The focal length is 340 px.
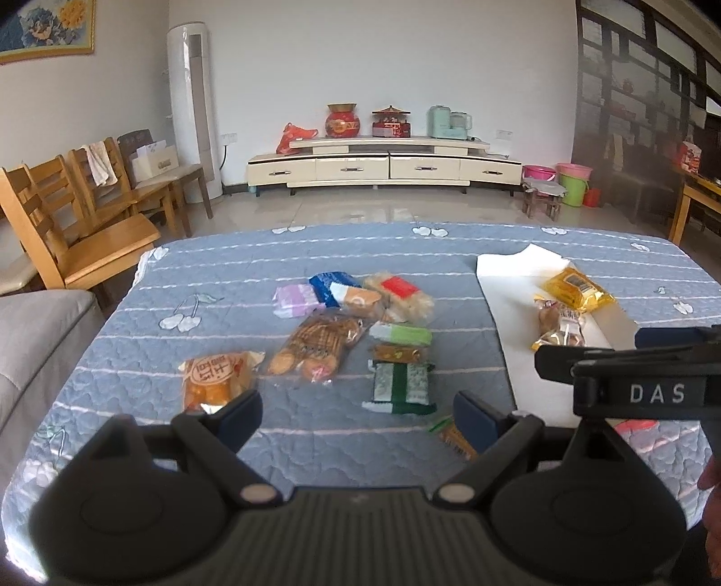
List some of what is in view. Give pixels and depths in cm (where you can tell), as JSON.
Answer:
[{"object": "green-and-white pack", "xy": [401, 386], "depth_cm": 27.9}, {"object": "cookie bag", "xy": [316, 350], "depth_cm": 31.3}, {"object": "grey sofa", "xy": [32, 343]}, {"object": "bread pack", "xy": [216, 377], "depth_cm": 26.2}]

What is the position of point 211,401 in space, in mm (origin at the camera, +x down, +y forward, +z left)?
(68, 256, 125)

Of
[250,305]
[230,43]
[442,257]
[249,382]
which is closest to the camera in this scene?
[249,382]

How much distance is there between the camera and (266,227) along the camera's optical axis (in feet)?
6.30

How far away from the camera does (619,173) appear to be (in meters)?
2.15

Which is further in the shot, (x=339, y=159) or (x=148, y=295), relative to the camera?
(x=339, y=159)

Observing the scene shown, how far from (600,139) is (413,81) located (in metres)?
1.80

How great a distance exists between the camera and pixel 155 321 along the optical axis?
1.269 feet

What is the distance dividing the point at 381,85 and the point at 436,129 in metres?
0.54

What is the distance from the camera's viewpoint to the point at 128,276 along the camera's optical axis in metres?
1.05

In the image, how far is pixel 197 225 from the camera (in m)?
1.99

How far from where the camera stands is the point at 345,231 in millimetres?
586

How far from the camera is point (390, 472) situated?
229 millimetres

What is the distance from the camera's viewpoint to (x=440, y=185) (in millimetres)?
2552

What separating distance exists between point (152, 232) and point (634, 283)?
45.75 inches

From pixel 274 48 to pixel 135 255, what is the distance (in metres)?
2.20

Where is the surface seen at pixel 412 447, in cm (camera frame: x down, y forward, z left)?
(9.9, 24.7, -3.9)

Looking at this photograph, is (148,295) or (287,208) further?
(287,208)
